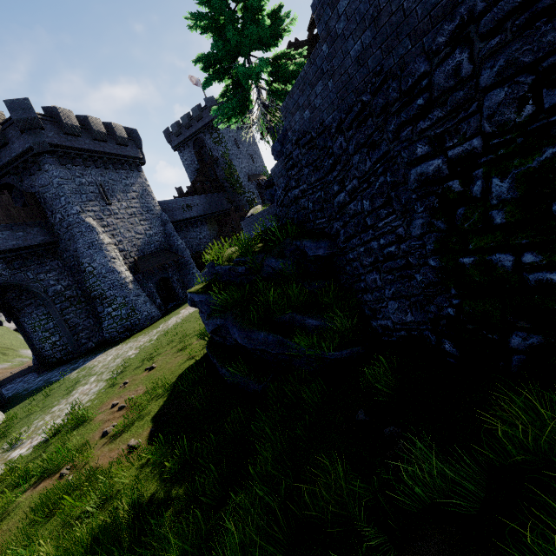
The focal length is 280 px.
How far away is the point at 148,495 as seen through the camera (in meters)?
5.74

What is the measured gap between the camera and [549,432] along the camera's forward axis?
256 centimetres

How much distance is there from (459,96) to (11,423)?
62.3ft

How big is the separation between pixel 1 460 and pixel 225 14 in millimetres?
17657

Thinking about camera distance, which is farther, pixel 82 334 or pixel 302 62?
pixel 82 334

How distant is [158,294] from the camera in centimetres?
2531

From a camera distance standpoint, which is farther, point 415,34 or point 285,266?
point 285,266

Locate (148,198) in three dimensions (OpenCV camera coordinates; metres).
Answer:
(-12.94, -7.92, 27.69)

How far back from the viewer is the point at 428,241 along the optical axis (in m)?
4.37

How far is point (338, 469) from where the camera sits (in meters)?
3.56

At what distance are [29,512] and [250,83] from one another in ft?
51.0

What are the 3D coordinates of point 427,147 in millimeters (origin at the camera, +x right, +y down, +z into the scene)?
(2167, -1890, 4020)

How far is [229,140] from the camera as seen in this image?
43375 mm

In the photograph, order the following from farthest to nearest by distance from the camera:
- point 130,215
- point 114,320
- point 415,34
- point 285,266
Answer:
point 130,215 → point 114,320 → point 285,266 → point 415,34

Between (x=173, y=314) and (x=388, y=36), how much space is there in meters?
21.7

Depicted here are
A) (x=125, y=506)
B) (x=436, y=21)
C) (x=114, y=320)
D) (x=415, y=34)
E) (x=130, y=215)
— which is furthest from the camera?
(x=130, y=215)

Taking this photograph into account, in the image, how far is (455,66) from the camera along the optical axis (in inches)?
133

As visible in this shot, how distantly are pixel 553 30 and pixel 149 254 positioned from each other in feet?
88.0

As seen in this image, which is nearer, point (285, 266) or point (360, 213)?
point (360, 213)

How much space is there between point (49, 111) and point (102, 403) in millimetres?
21370

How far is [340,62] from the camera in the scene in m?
5.36

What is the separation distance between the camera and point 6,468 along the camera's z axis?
8.46 m

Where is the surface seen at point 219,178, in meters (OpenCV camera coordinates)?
(-9.53, -16.17, 45.19)
